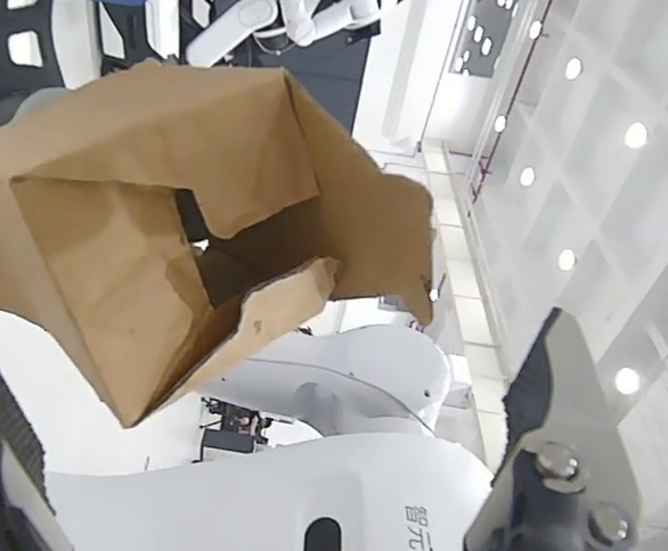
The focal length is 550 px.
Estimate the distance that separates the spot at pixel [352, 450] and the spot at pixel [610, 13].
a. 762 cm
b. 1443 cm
a.

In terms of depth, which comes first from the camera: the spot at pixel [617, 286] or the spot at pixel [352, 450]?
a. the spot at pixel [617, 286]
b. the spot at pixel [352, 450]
b.

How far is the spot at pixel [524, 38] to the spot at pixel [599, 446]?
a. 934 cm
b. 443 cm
a.

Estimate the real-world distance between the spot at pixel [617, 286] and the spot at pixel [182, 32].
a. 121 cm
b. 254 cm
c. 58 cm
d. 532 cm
d.

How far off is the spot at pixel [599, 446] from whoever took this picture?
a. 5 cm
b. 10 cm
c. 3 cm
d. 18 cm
b.

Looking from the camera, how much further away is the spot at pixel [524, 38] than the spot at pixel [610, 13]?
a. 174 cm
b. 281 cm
a.

